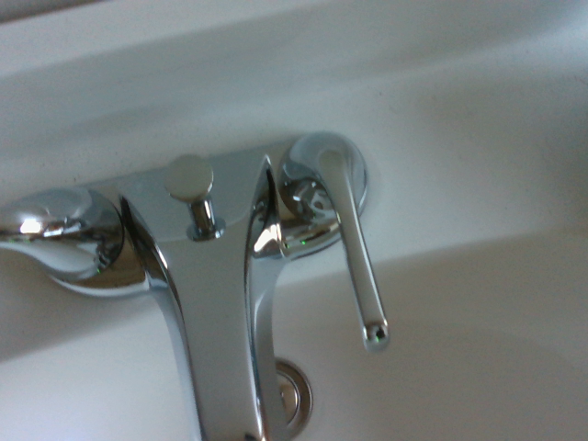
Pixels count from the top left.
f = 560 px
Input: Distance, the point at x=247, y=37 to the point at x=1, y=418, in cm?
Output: 21.0
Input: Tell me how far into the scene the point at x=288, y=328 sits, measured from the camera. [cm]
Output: 25.7
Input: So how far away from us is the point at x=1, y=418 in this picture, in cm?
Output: 24.9
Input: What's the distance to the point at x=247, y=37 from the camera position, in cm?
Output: 27.8
